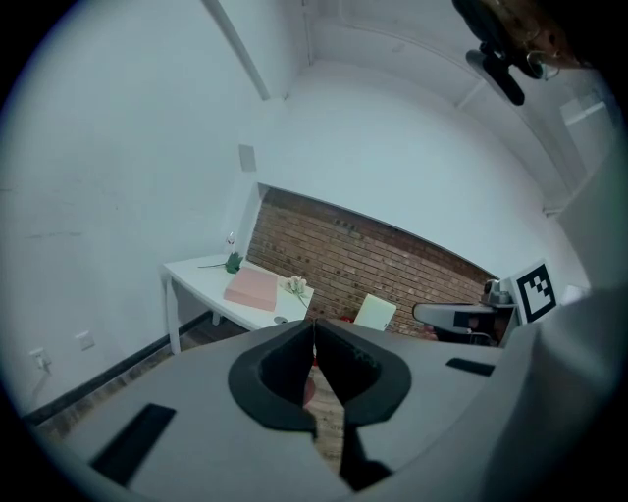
Operator: Tell me the distance from the viewpoint to the brick wall at [392, 265]. (Unit: metres) Roughly is fine. Digits only.
Robot: 1.25
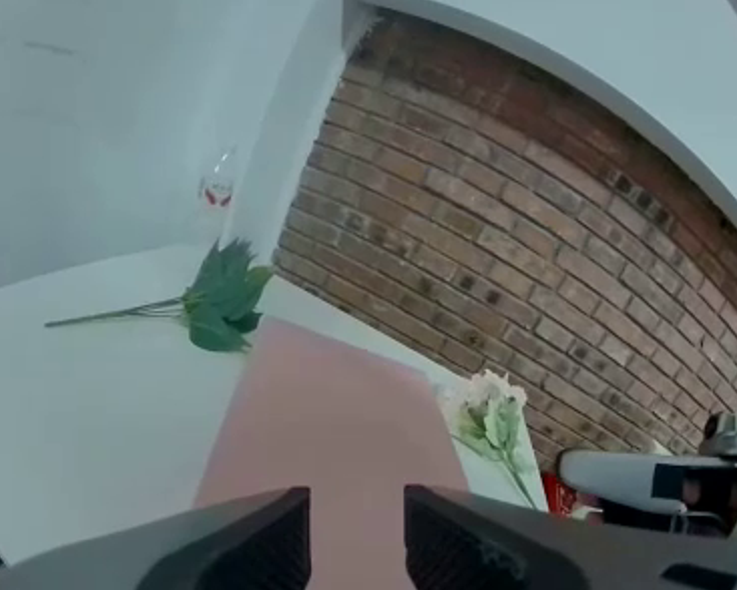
Operator: Tell me the distance from the viewpoint to the folder at [322, 430]. (Unit: metres) Roughly is fine. Digits only.
Robot: 0.25
